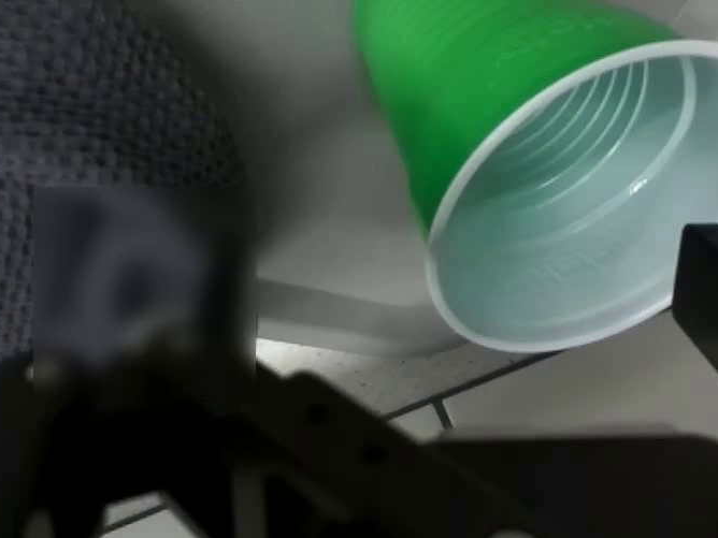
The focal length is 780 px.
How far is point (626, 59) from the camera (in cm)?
15.7
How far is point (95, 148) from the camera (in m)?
0.198
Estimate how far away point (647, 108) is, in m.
0.220
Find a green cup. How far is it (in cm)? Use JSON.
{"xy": [591, 130], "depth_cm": 23.5}
